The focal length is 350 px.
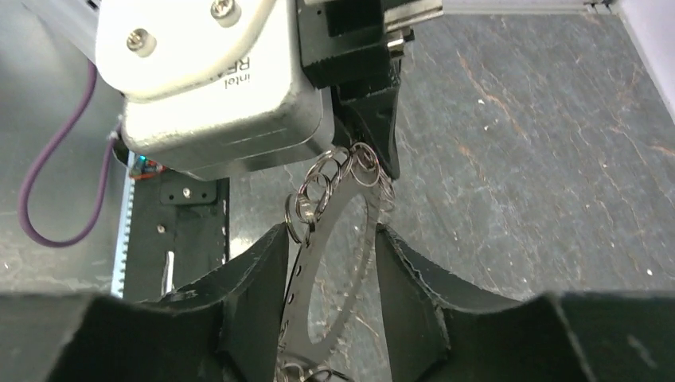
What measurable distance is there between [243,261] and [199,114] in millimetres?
52

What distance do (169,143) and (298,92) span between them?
0.029m

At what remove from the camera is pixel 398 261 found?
0.331 ft

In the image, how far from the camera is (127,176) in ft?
1.429

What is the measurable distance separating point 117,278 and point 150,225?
6.9 cm

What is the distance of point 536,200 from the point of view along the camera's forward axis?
48.0 centimetres

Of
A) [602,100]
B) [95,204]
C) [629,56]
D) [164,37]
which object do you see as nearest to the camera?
[164,37]

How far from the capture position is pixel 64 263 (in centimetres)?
39.4

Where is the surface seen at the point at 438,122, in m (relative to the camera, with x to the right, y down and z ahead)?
(0.153, -0.104, 0.512)

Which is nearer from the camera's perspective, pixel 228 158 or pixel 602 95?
pixel 228 158

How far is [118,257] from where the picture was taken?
0.402m

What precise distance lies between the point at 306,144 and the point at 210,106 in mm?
21

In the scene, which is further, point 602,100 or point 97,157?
point 602,100

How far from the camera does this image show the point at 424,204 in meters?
0.463

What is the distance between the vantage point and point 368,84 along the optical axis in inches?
4.54

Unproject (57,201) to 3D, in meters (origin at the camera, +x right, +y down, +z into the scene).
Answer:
(-0.342, 0.012, 0.419)

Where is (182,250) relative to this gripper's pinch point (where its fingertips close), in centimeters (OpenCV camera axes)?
(-18.2, 5.3, 26.2)

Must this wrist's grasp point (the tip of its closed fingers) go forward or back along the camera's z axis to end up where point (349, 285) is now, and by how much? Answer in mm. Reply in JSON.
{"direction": "forward", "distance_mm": 267}

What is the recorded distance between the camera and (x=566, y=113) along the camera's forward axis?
1.770 ft

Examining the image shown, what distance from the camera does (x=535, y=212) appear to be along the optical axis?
47.3 centimetres

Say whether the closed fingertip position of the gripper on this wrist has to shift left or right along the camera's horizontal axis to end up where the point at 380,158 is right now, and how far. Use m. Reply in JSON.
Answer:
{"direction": "right", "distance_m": 0.026}

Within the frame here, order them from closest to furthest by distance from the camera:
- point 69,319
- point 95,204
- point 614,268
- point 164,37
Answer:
1. point 69,319
2. point 164,37
3. point 95,204
4. point 614,268

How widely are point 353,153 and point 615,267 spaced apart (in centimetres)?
48.0

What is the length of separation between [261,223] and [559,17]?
2.094 ft

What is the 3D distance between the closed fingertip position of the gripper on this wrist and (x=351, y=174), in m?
0.032

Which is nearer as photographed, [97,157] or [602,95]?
[97,157]

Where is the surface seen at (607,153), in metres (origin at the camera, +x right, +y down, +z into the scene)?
(0.414, -0.059, 0.519)
